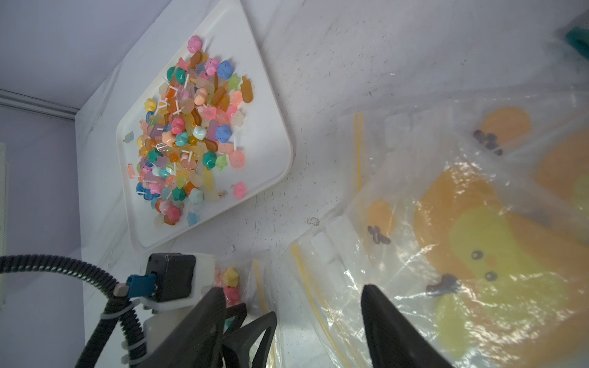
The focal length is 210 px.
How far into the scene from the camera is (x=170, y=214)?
33.5 cm

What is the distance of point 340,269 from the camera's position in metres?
0.210

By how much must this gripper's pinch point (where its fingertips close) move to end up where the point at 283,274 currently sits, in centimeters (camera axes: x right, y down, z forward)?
(-0.9, 5.6, 15.2)

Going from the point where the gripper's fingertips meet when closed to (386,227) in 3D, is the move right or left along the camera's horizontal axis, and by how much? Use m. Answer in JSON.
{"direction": "right", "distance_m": 0.077}

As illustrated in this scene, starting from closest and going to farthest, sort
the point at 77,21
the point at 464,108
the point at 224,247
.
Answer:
1. the point at 464,108
2. the point at 224,247
3. the point at 77,21

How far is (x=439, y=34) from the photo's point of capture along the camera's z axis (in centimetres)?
18.3

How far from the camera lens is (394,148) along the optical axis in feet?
0.630

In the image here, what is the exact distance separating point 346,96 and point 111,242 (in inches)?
22.48

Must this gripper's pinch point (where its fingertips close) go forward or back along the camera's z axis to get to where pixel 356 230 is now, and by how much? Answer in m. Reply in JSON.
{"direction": "forward", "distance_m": 0.101}

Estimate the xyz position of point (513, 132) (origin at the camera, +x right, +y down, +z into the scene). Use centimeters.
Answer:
(17.0, -3.3, 15.6)

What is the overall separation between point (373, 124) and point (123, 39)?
1.916 ft

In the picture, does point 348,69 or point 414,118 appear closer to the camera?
point 414,118

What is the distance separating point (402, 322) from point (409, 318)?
132 millimetres

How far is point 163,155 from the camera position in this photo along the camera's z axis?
34.2 cm

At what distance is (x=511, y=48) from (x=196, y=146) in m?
0.348

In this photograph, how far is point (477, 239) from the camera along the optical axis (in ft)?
0.481

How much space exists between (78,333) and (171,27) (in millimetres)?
729

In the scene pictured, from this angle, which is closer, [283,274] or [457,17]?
[457,17]

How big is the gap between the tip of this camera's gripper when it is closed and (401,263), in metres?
0.117

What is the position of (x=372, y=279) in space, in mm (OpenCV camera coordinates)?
(75, 85, 187)

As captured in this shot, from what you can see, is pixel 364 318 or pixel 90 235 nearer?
pixel 364 318

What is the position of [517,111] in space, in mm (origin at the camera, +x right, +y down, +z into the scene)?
(172, -48, 155)

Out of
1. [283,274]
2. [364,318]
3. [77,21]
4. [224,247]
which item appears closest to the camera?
[364,318]

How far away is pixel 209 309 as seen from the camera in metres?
0.081

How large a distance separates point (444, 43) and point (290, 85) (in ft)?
0.504

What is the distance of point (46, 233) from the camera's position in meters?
0.535

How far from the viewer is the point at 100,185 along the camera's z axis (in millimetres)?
511
